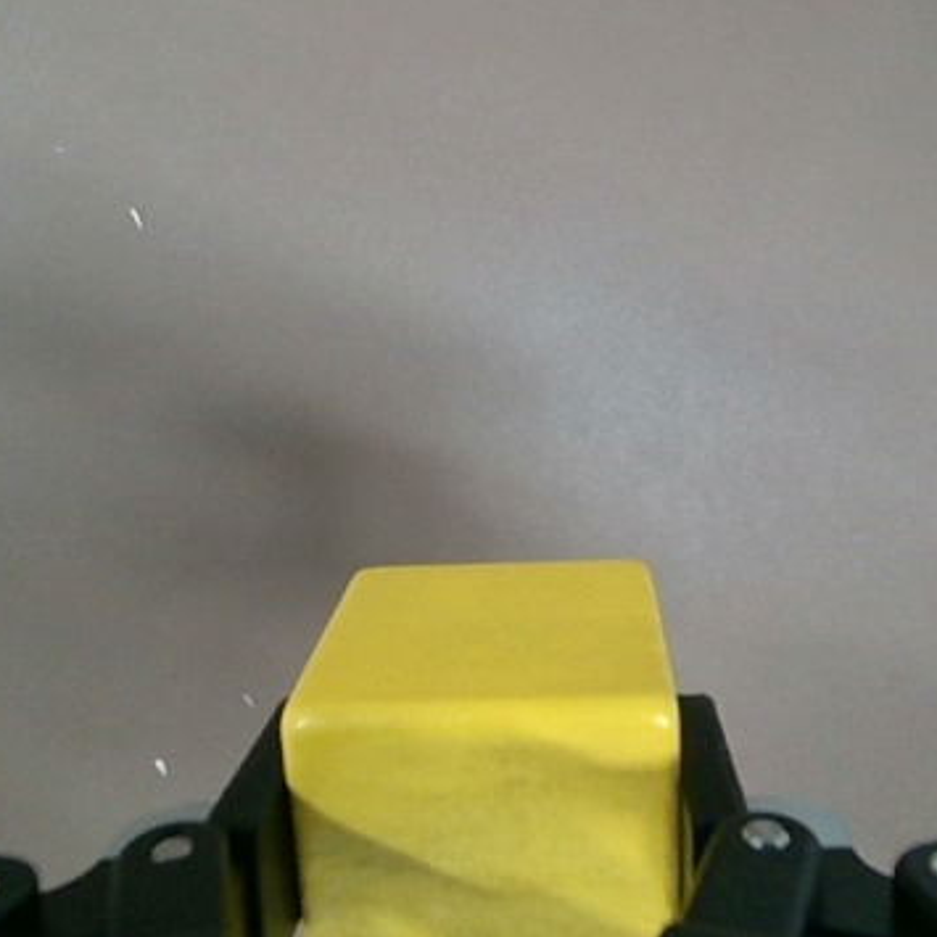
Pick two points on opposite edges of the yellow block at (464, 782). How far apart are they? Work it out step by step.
Real span ≈ 4.9 cm
Endpoints: (289, 782), (677, 782)
Span in the image = 677 - 289 = 388 px
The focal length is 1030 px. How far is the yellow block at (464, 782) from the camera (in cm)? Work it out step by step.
Distance from the camera = focal length * real span / span in the image = 1030 * 4.9 / 388 = 13.0 cm
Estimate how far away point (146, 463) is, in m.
0.318
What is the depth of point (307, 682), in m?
0.136
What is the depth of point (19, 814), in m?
0.312
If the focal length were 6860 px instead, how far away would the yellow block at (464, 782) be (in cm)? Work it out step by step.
Distance from the camera = focal length * real span / span in the image = 6860 * 4.9 / 388 = 86.6 cm
